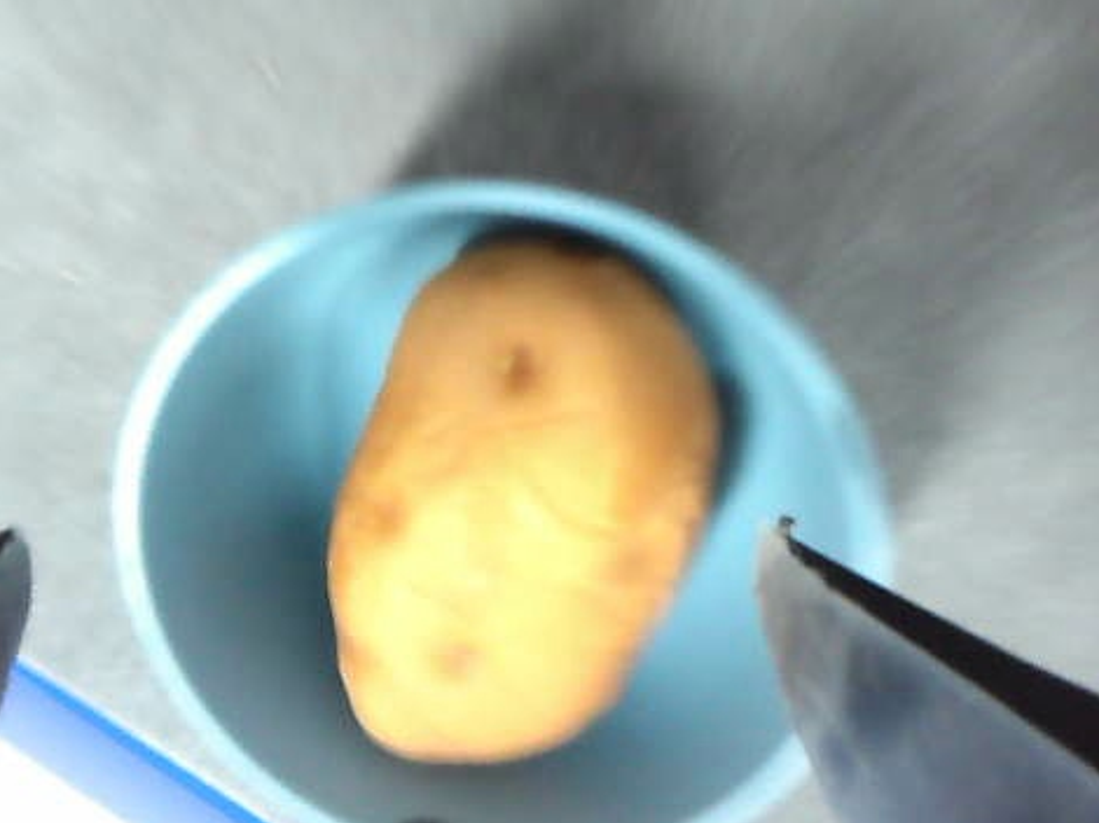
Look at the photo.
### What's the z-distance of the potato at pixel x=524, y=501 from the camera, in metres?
0.16 m.

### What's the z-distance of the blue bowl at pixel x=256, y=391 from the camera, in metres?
0.19 m.

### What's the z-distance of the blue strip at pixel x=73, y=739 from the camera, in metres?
0.27 m.

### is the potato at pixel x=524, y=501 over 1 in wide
Yes.

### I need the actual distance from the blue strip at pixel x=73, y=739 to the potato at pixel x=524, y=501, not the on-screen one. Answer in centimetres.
17 cm.

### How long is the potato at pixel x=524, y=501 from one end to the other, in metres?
0.09 m.

